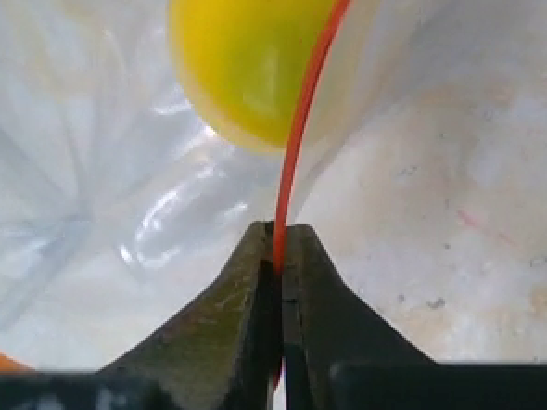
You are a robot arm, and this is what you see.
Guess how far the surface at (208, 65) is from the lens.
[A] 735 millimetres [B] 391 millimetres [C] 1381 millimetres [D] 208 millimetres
D
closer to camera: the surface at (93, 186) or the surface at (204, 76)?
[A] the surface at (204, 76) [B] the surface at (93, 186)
A
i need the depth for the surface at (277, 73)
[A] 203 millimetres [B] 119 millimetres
A
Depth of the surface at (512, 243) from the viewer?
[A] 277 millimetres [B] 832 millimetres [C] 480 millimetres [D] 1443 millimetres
A
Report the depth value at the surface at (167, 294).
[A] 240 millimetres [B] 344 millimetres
B
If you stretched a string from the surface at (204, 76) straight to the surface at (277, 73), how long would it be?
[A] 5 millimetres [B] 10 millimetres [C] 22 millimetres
C
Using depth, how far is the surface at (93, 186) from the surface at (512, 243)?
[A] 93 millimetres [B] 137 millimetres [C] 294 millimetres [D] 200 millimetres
D
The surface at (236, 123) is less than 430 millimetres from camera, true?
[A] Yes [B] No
A
